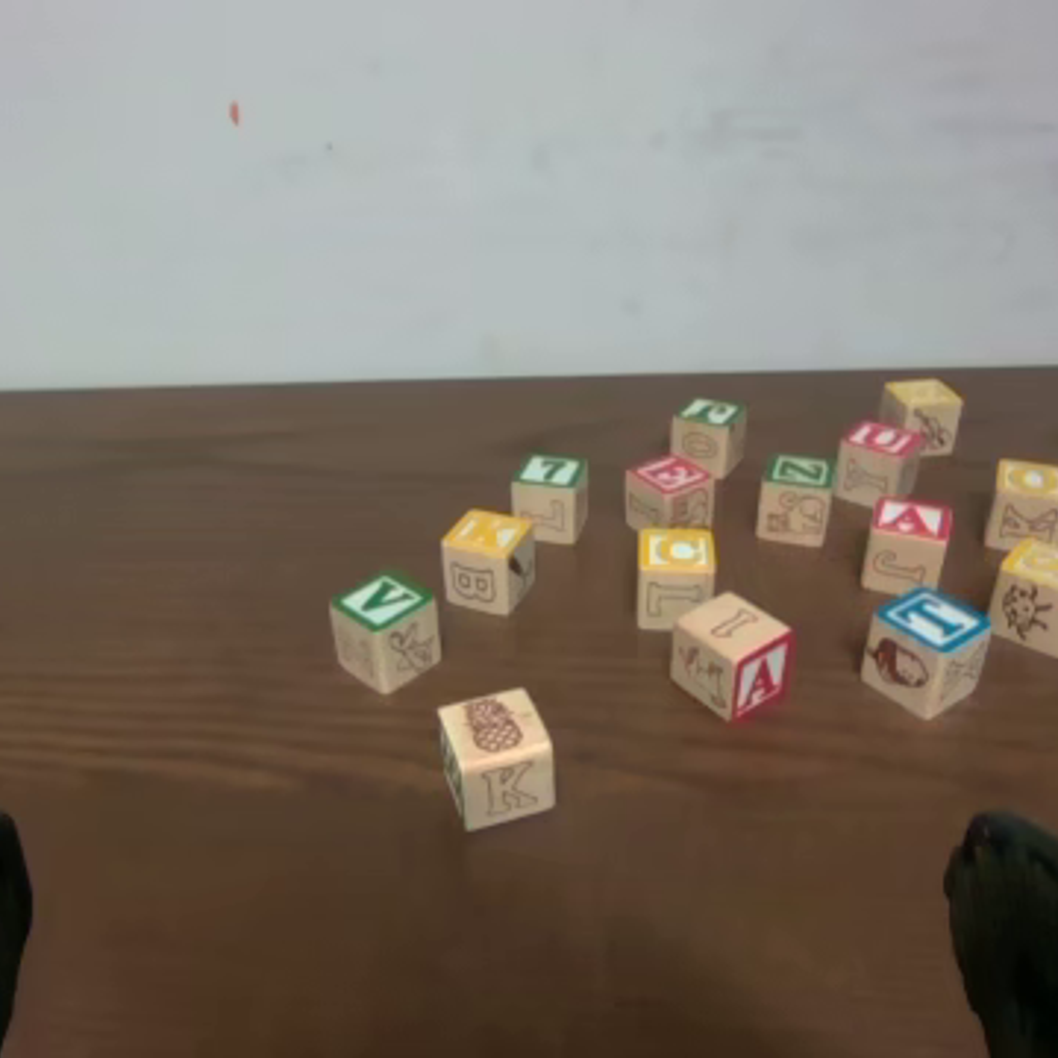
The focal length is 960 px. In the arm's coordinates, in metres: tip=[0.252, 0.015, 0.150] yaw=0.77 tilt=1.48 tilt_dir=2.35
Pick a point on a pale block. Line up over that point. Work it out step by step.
Pale block: pixel (489, 548)
Where the gripper would land: below the image
Offset right in the image ≈ -0.003 m
Offset up in the image ≈ 0.266 m
Image right, in the arm's axes = (cos(yaw), sin(yaw)) = (cos(0.77), sin(0.77)) = (0.718, 0.696)
Image up, in the arm's axes = (-sin(yaw), cos(yaw)) = (-0.696, 0.718)
Move = offset right × image right + offset up × image up = -0.003 × (0.718, 0.696) + 0.266 × (-0.696, 0.718) = (-0.187, 0.189) m
Target = tip + move = (0.252, 0.015) + (-0.187, 0.189) = (0.065, 0.204) m
Length of the move = √((-0.187)² + 0.189²) = 0.266 m
Lined up before moving (within 0.02 m)? 0.266 ≥ 0.02, so no
